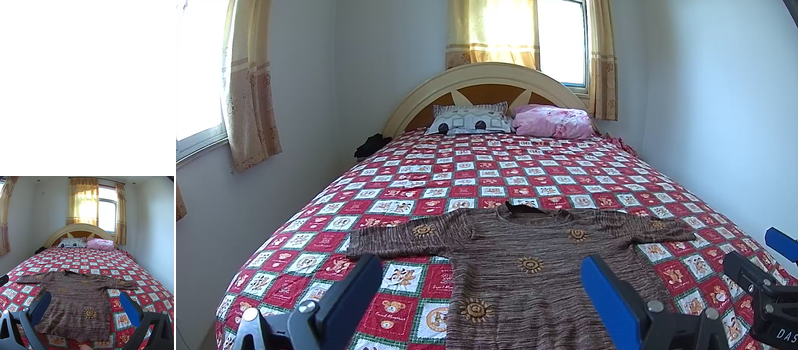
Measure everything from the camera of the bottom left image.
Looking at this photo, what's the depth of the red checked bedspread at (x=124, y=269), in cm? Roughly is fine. 78 cm
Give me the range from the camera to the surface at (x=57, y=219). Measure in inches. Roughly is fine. 71 in
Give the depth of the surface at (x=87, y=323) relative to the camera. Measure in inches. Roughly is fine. 10 in
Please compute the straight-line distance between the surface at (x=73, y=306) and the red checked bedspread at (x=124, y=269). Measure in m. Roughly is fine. 0.64 m
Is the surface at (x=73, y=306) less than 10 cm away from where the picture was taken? No
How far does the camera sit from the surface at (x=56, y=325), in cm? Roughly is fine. 24 cm
